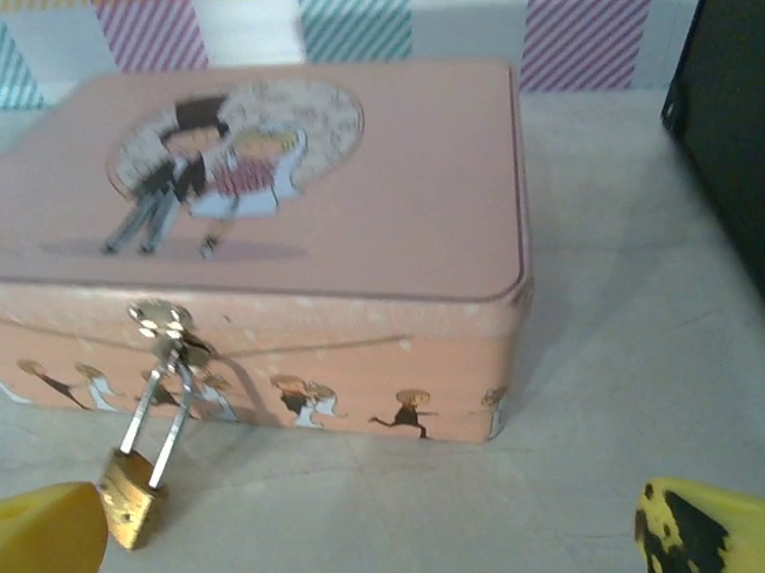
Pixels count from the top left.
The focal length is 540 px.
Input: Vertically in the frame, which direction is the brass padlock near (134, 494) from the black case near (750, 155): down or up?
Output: Down.
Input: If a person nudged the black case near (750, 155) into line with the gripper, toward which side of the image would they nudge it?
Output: Left.
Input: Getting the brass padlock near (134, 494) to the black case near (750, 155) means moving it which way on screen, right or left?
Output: Right.
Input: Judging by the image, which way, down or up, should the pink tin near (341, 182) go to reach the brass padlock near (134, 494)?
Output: Down.
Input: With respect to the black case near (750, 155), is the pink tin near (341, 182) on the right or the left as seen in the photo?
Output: Left.
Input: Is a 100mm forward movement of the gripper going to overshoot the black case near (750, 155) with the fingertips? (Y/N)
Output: N.
